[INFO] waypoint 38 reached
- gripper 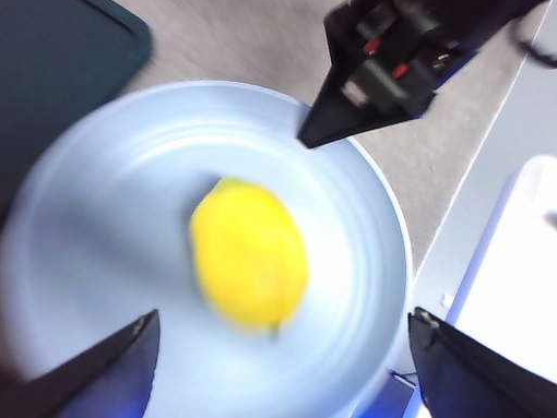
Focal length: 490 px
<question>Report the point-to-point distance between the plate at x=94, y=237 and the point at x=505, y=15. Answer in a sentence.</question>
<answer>A string stretched from the plate at x=94, y=237 to the point at x=505, y=15 would measure 24.1 centimeters.</answer>
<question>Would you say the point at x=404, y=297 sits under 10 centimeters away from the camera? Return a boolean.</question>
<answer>false</answer>
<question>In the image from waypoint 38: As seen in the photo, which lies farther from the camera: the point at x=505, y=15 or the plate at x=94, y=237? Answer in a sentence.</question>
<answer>In terms of distance to the camera, between the point at x=505, y=15 and the plate at x=94, y=237 the larger belongs to the plate at x=94, y=237.</answer>
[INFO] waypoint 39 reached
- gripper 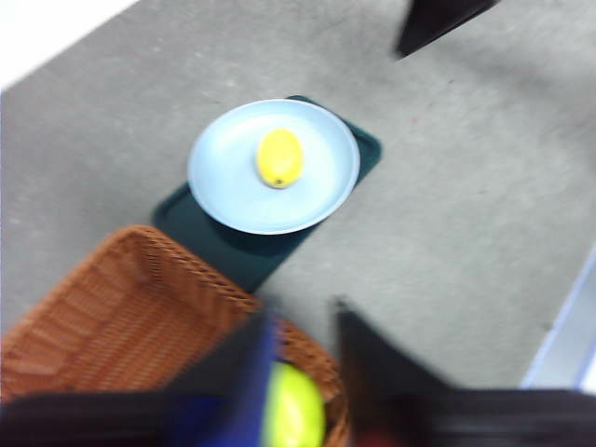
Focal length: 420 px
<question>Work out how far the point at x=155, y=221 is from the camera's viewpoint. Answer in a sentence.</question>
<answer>The point at x=155, y=221 has a depth from the camera of 50.6 centimeters.</answer>
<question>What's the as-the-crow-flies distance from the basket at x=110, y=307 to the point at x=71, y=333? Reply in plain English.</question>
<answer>Straight-line distance, the basket at x=110, y=307 to the point at x=71, y=333: 4.3 centimeters.</answer>
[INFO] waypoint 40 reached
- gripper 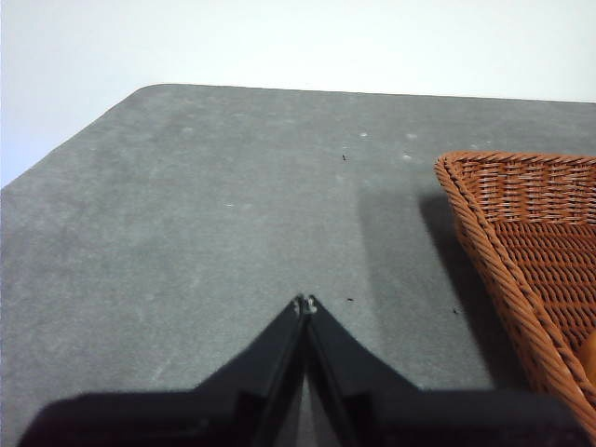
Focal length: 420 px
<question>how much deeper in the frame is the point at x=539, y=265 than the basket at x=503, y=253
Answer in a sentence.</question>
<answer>Compared with the basket at x=503, y=253, the point at x=539, y=265 is farther from the lens by 8.4 centimeters.</answer>
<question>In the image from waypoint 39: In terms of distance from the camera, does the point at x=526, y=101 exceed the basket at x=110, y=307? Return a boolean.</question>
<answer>true</answer>
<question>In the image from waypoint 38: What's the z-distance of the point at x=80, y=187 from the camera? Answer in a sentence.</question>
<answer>The depth of the point at x=80, y=187 is 29.2 centimeters.</answer>
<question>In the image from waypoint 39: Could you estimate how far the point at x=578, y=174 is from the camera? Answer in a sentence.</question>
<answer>The z-distance from the camera to the point at x=578, y=174 is 49.9 centimeters.</answer>
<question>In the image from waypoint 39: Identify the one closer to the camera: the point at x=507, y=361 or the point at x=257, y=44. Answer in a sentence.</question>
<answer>Comparing how far the point at x=507, y=361 and the point at x=257, y=44 are from the camera, the nearer is the point at x=507, y=361.</answer>
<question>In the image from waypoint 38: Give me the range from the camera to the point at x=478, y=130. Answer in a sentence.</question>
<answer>The image puts the point at x=478, y=130 at a depth of 40.3 centimeters.</answer>
